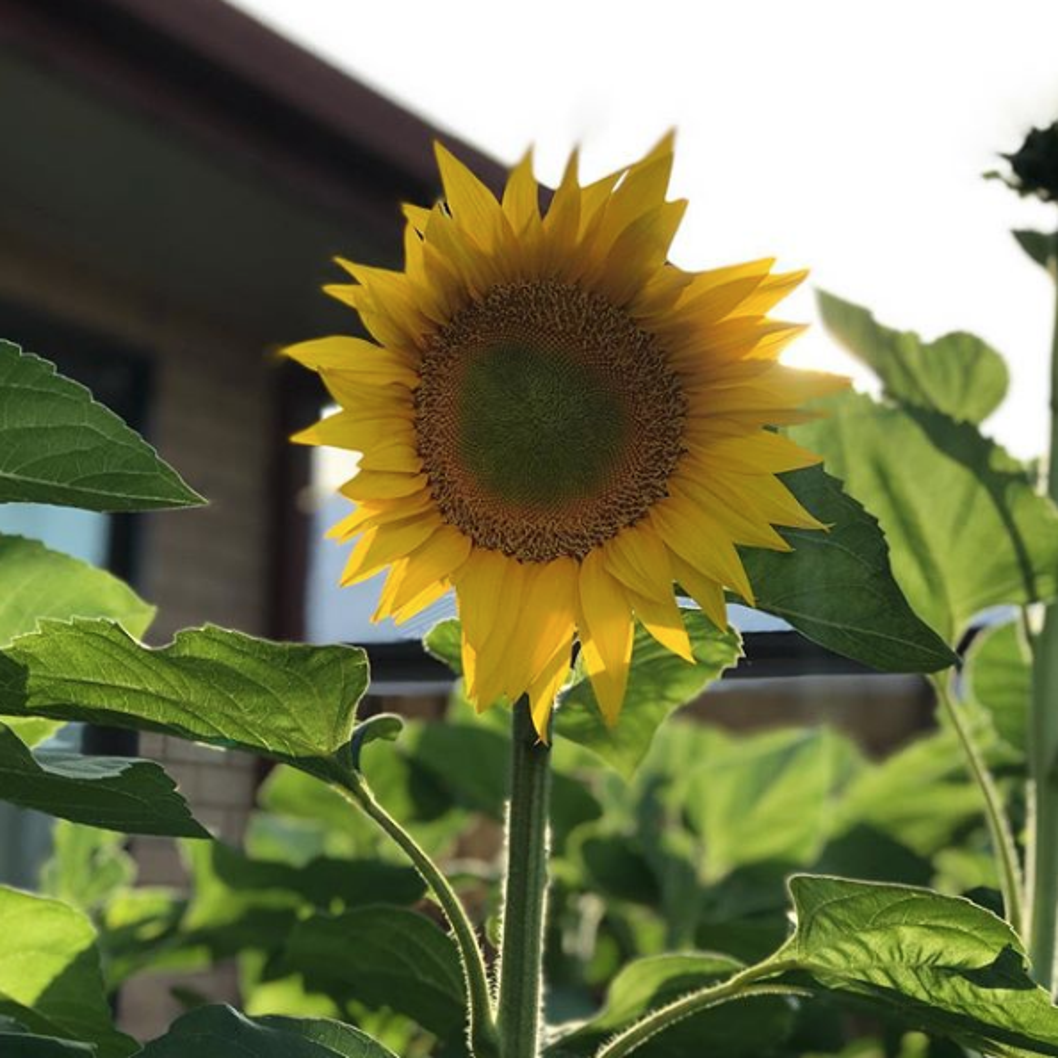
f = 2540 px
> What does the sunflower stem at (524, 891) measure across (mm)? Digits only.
12
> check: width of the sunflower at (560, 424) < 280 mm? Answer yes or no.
Yes
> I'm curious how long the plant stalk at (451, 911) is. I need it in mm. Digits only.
102
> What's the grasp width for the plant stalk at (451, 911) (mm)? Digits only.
6
